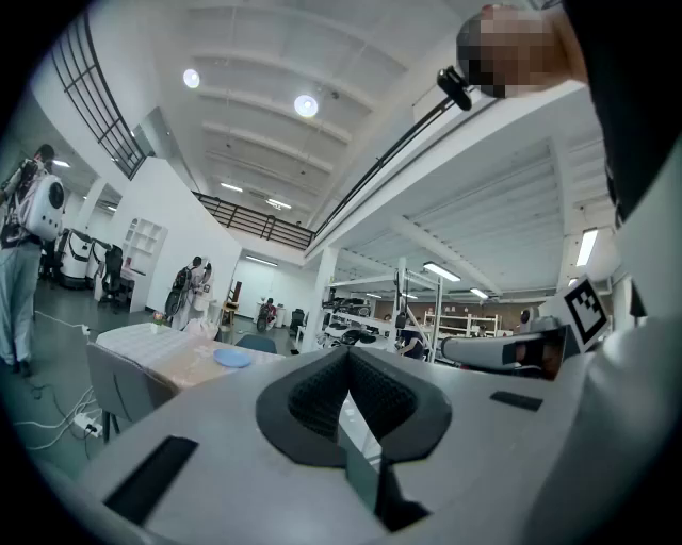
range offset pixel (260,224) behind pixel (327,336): 9.2 ft
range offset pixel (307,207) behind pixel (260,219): 9.9 ft
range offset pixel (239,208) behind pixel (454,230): 8.5 ft
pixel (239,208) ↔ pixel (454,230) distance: 19.8 ft
